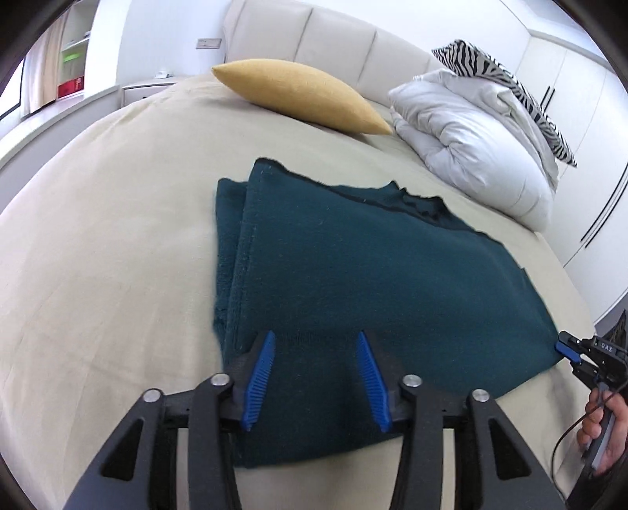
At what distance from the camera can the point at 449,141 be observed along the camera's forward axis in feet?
1.53

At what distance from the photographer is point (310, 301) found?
0.468ft

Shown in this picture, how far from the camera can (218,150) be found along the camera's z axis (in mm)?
254

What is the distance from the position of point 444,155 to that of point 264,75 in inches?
18.18

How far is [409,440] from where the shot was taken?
48 mm

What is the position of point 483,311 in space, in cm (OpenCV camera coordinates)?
(16.8, 4.2, 19.4)

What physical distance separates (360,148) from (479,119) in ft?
1.14

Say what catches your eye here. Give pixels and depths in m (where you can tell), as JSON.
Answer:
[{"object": "zebra-print pillow", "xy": [510, 74]}, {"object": "beige bed", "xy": [98, 243]}, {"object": "padded headboard", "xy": [334, 35]}, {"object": "yellow cushion", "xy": [302, 93], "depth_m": 0.389}, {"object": "white duvet", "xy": [471, 133], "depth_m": 0.403}, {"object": "dark teal knit garment", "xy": [373, 267], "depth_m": 0.179}]

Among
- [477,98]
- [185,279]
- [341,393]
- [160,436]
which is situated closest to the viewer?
[160,436]

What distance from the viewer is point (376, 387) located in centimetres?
7.7

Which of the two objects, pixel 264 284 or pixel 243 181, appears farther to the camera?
pixel 243 181

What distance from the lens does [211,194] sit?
0.638 feet

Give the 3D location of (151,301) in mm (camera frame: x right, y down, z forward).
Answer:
(-95, 19, 117)

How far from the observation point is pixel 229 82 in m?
0.35

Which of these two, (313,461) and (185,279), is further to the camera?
(185,279)

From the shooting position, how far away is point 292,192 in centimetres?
20.9

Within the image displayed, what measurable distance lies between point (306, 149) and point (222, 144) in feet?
0.41

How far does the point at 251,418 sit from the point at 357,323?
94 mm
